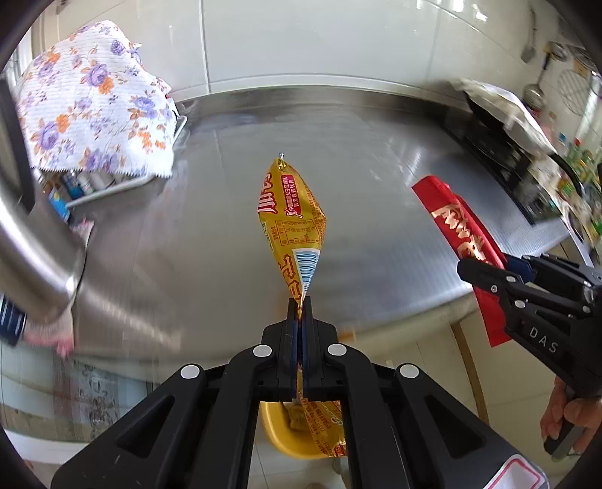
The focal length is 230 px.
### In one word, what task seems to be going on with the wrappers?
Cleaning

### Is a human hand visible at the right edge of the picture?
Yes, holding a black handle

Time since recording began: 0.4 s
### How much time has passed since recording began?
0.4 seconds have passed since recording began.

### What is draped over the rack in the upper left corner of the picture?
A floral cloth

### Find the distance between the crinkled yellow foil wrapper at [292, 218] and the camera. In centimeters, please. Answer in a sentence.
Its depth is about 13.2cm.

